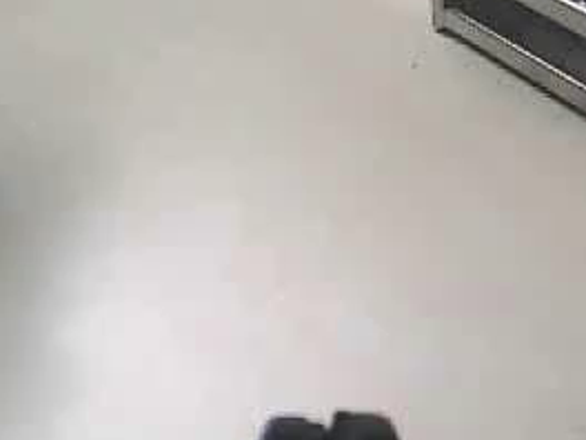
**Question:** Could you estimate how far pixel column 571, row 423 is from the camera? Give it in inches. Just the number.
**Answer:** 12.5

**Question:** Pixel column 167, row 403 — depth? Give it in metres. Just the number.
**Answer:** 0.344

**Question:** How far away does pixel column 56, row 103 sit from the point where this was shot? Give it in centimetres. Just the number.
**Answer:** 48.5

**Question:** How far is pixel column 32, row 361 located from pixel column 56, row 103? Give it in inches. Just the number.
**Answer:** 6.1

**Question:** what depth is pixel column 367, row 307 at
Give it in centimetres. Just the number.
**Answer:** 36.5

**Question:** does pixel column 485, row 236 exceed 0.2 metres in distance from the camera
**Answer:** yes

